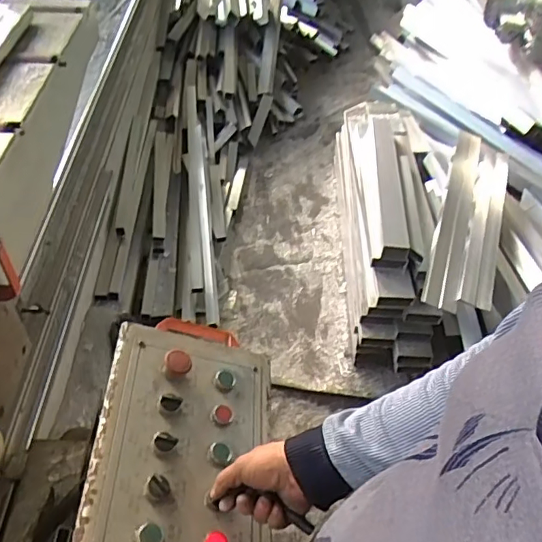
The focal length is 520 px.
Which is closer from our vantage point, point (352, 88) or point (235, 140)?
point (235, 140)

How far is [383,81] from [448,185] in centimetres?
124.7

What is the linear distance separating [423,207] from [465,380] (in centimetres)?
130.2

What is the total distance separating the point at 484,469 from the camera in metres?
0.23

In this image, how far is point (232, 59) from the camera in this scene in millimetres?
2581

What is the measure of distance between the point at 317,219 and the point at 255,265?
358mm

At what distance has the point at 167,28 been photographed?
2.57 meters

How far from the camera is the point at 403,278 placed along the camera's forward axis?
1359 mm

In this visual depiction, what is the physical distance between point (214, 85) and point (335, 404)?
166.9 centimetres

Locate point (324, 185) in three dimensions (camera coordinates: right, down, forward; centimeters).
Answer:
(22.8, -36.4, 225.3)

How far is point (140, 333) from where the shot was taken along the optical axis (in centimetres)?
73.8

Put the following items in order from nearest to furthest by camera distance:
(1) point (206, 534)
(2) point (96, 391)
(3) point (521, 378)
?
1. (3) point (521, 378)
2. (1) point (206, 534)
3. (2) point (96, 391)

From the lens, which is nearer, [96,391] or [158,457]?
[158,457]

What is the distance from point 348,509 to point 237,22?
271.7 cm

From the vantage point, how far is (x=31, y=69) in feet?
3.70

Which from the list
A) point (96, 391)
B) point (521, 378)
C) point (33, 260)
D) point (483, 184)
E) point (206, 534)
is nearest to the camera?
point (521, 378)

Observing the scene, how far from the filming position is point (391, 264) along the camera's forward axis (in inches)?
53.77

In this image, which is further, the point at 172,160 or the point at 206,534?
the point at 172,160

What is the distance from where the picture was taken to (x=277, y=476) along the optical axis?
569mm

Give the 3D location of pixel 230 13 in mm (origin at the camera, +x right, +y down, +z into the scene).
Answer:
(-206, -1300, 2682)

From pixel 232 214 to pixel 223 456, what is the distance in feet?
4.87

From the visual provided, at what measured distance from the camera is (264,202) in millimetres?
2172

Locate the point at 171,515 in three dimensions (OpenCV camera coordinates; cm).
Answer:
(-11.5, 28.2, 59.8)
